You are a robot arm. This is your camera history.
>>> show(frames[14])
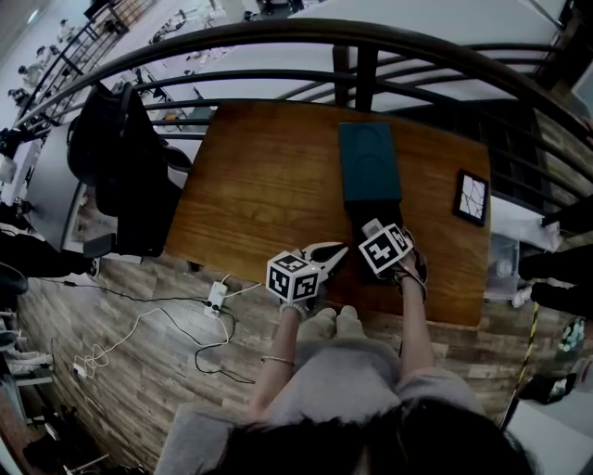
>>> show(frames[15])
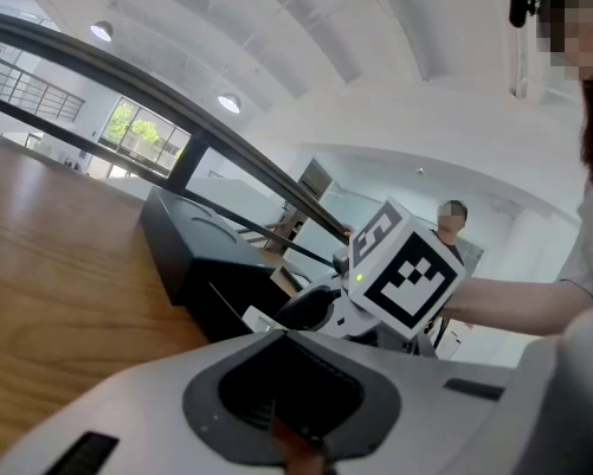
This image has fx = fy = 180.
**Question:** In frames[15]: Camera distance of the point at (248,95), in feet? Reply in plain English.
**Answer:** From where the picture was taken, the point at (248,95) is about 13.0 feet away.

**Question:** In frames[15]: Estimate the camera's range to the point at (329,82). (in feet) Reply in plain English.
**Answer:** By my estimate, the point at (329,82) is 9.5 feet from the camera.

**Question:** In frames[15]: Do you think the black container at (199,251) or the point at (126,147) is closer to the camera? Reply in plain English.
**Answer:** Comparing the black container at (199,251) with the point at (126,147), the nearer to the camera is the black container at (199,251).

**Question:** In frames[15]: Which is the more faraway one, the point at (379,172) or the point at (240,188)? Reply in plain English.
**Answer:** Of the point at (379,172) and the point at (240,188), the more remote from the camera is the point at (379,172).

